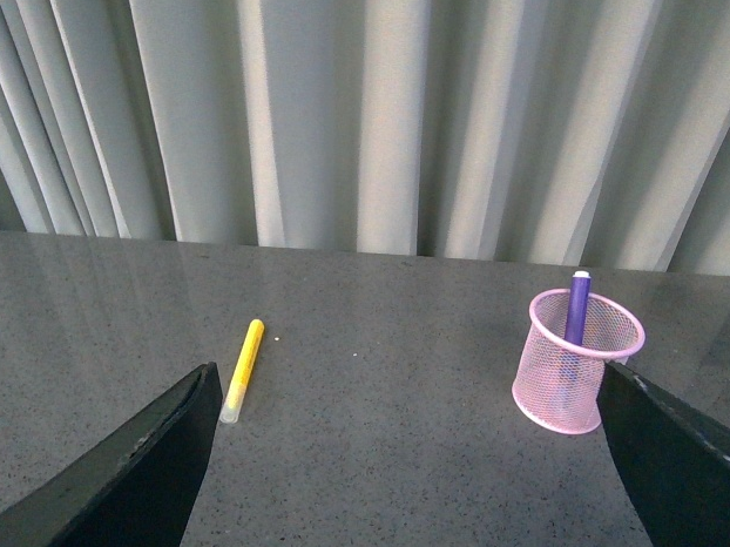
Determine the additional camera distance of the spot at (526,380) over the spot at (133,506). Answer: 13.6 in
Okay, the spot at (374,17) versus the cup near (573,377): which one's closer to the camera? Answer: the cup near (573,377)
I'd like the distance from the camera to the spot at (6,245). Answer: 26.4 in
Can you estimate how far the cup near (573,377) is from the spot at (526,380)? Answer: 1.9 in
need distance the spot at (374,17) to the spot at (297,230) Answer: 11.3 in
